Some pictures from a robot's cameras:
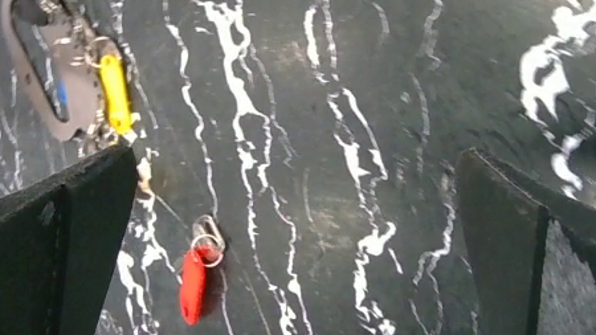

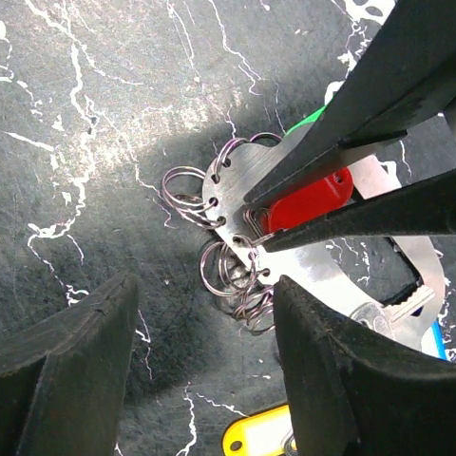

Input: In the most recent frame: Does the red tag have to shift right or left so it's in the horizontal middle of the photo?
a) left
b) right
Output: a
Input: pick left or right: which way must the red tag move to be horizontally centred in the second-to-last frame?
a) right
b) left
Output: a
